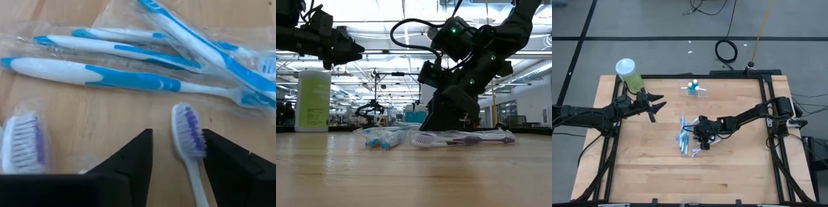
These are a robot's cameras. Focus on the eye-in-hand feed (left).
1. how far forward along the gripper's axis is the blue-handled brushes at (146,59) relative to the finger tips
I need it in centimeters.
about 3.1 centimeters
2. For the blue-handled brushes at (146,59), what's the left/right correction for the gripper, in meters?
0.018 meters to the left
